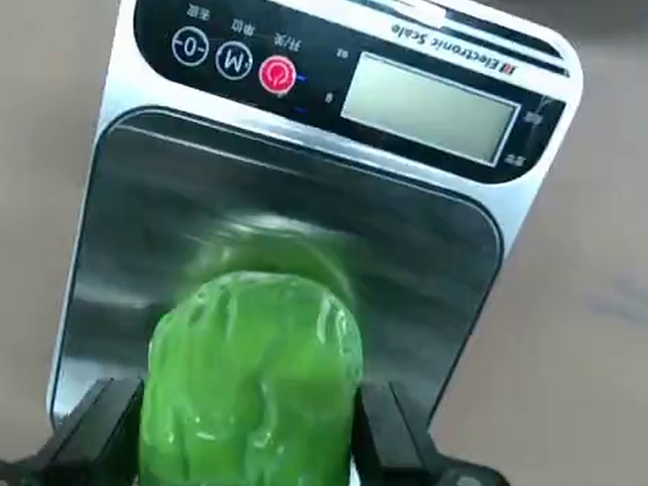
Tell me the distance between the dark platform located at (394,269) and the red-marked button located at (279,76).
1: 3.8 centimeters
2: 0.9 centimeters
3: 7.6 centimeters
4: 1.9 centimeters
Answer: 3: 7.6 centimeters
Compute the norm of the vector from the display located at (431,107) to the surface at (537,35).
1: 3.8 centimeters
2: 6.3 centimeters
Answer: 1: 3.8 centimeters
does the dark platform located at (394,269) sit further than 9 centimeters away from the lens
1: Yes
2: No
Answer: 1: Yes
What's the depth of the display located at (431,107) in this frame?
1: 8.5 centimeters
2: 17.2 centimeters
Answer: 2: 17.2 centimeters
